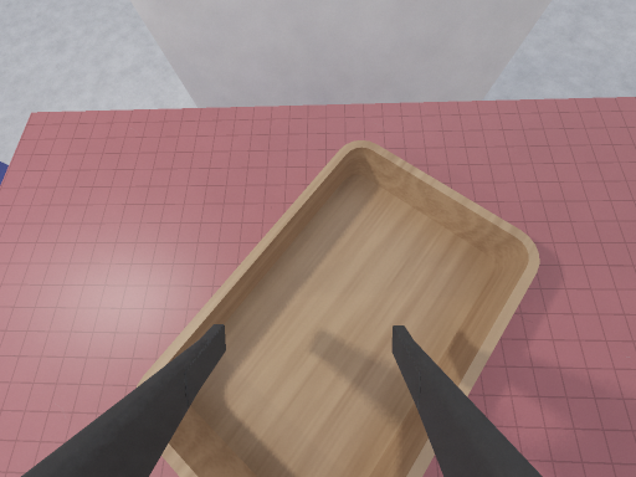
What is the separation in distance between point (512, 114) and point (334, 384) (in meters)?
0.294

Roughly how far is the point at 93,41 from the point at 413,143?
5.837 feet

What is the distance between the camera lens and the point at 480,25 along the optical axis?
1.526 ft

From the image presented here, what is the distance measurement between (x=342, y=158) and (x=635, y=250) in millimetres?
248

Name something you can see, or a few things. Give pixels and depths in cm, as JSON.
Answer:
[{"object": "tray", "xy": [337, 319], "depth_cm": 20.0}]

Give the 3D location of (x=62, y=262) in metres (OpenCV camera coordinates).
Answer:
(-0.225, 0.021, 0.227)

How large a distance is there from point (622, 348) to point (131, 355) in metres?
0.368

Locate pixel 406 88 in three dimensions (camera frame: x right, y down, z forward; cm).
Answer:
(20.5, -34.5, 59.5)

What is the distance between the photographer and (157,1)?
0.437m

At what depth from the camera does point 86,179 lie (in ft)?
0.826

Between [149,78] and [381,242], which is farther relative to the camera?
[149,78]

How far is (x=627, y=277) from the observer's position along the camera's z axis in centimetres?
20.2

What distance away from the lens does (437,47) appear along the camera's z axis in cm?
50.4

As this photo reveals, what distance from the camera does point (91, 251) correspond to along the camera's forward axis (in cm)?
22.9

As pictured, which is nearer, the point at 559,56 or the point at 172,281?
the point at 172,281

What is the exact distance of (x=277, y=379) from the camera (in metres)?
0.189

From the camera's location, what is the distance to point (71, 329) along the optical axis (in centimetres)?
21.0

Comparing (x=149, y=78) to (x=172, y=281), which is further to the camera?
(x=149, y=78)
